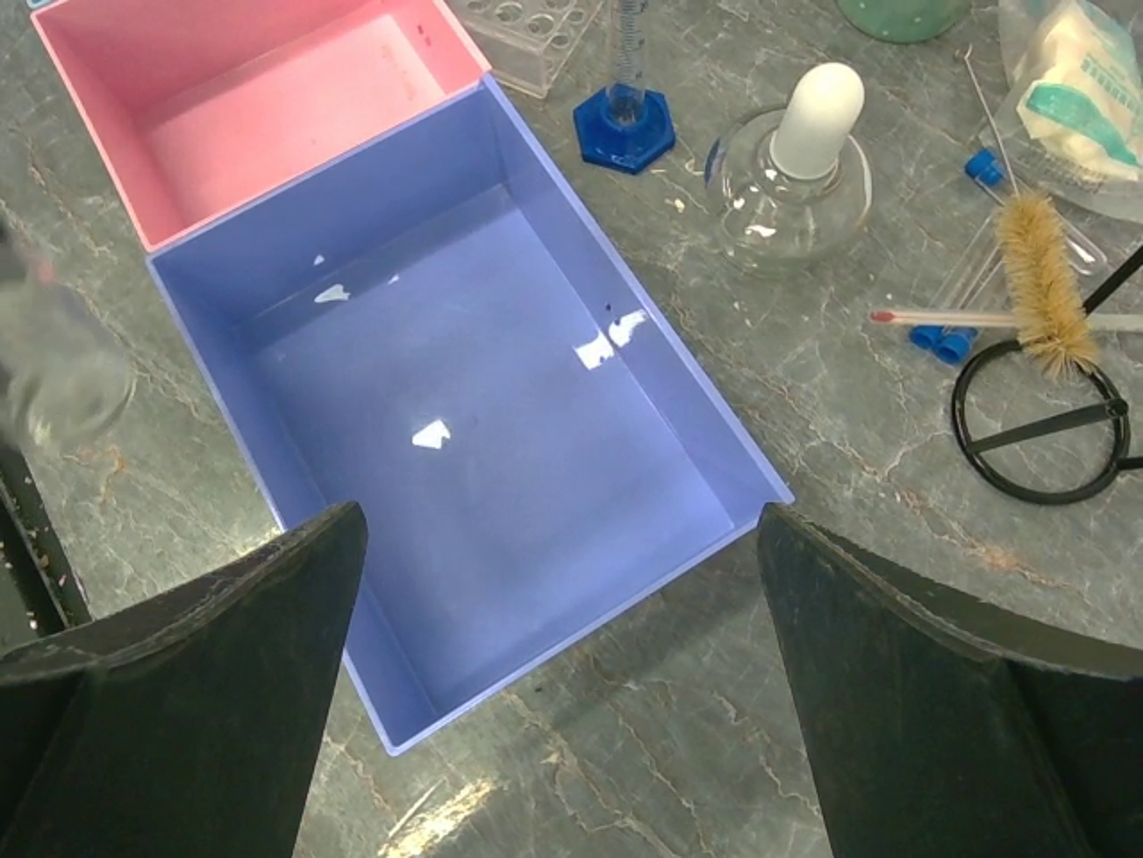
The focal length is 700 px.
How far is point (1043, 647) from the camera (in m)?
0.08
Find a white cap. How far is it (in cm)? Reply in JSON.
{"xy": [797, 158], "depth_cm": 29.0}
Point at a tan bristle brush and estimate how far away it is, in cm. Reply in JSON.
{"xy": [1042, 277], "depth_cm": 31.6}
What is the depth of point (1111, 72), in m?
0.33
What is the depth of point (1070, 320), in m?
0.30
